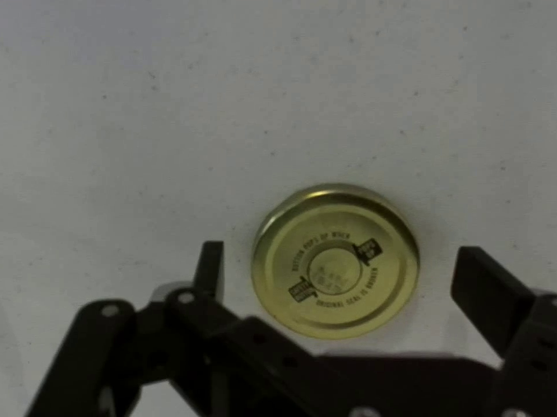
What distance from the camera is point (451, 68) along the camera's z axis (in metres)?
0.144

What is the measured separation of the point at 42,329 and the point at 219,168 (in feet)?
0.364

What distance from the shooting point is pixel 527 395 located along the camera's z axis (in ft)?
0.249

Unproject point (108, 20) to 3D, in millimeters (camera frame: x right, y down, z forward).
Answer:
(-56, -62, 138)

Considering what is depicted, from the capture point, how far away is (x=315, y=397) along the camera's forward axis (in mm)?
73

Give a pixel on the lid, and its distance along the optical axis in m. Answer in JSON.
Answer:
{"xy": [336, 263], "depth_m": 0.159}

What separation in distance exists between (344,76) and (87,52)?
87 millimetres

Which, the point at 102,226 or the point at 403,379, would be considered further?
the point at 102,226

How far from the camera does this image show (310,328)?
167 millimetres

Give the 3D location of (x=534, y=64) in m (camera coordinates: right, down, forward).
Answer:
(0.084, -0.048, 0.144)

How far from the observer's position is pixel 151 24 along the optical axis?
139 mm

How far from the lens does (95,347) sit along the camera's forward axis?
0.301 ft

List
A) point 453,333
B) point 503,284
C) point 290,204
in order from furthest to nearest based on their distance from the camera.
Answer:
point 453,333 > point 290,204 > point 503,284

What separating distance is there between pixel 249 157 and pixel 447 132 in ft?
0.232

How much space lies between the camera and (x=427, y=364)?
0.312 ft

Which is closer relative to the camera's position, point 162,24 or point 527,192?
point 162,24

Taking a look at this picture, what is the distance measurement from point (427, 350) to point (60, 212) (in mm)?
162

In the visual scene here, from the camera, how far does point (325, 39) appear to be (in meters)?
0.141
